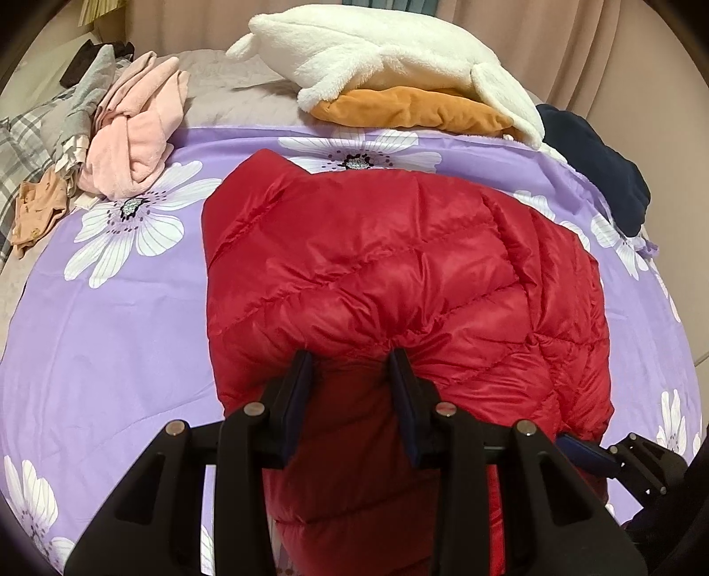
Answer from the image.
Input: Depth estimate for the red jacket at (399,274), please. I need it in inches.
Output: The depth is 4.7 inches.
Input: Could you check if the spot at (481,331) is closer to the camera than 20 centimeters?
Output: Yes
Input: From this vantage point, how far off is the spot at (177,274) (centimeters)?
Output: About 23.0 centimeters.
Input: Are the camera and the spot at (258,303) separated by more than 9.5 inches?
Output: No
